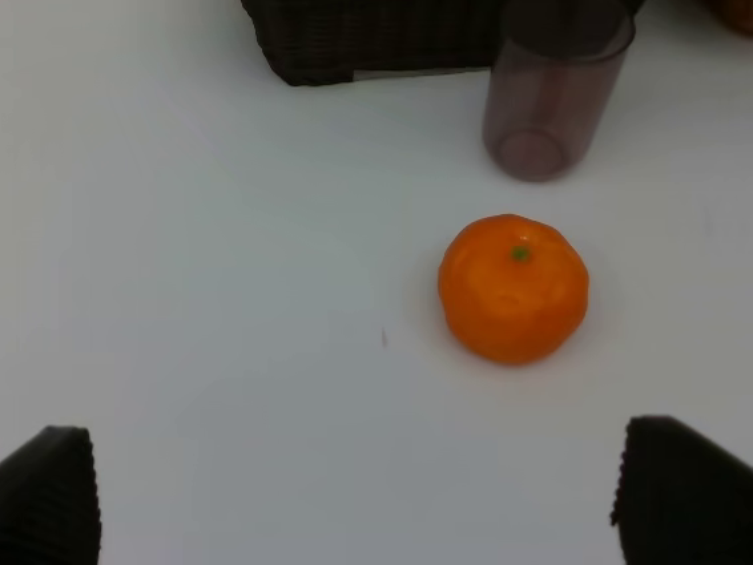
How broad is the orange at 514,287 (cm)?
About 7.5 cm, judging by the image.
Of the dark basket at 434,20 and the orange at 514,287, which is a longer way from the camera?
My answer is the dark basket.
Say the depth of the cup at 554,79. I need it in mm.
The depth is 429 mm.
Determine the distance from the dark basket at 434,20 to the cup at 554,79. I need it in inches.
Best guess: 4.5 in.
